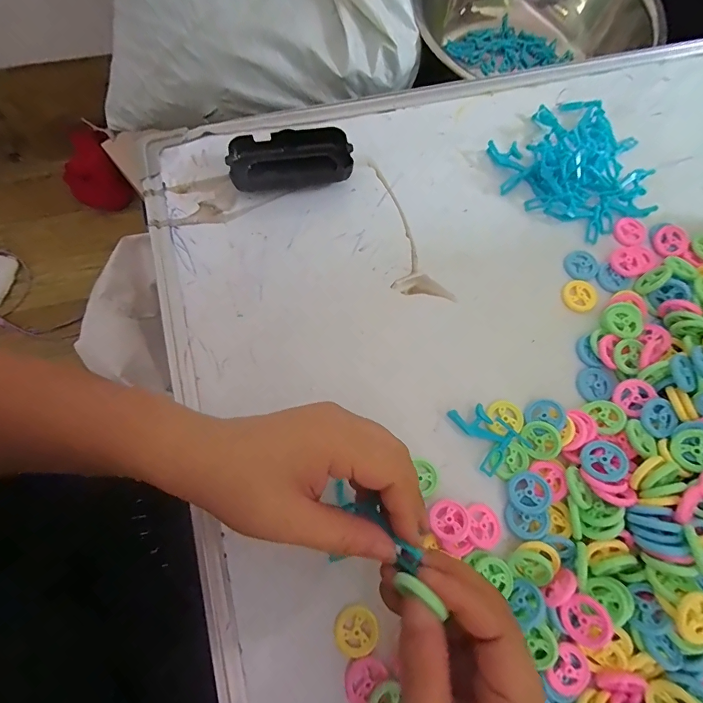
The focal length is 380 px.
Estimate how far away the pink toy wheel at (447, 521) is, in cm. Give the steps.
Edges: (449, 499), (449, 544)
Real size: about 3.3 cm
Size in the image = 544 - 499 = 45 px
Distance = focal length * real size / size in the image = 380 * 3.3 / 45 = 27.9 cm
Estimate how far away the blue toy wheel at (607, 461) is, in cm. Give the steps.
Edges: (580, 461), (629, 461)
Real size: about 3.6 cm
Size in the image = 629 - 580 = 49 px
Distance = focal length * real size / size in the image = 380 * 3.6 / 49 = 27.9 cm
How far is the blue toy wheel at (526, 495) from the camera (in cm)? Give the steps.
Edges: (507, 493), (551, 493)
Real size: about 3.3 cm
Size in the image = 551 - 507 = 44 px
Distance = focal length * real size / size in the image = 380 * 3.3 / 44 = 28.5 cm
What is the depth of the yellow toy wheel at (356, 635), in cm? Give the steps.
Edges: (356, 604), (356, 659)
Real size: about 3.8 cm
Size in the image = 659 - 604 = 55 px
Distance = focal length * real size / size in the image = 380 * 3.8 / 55 = 26.3 cm
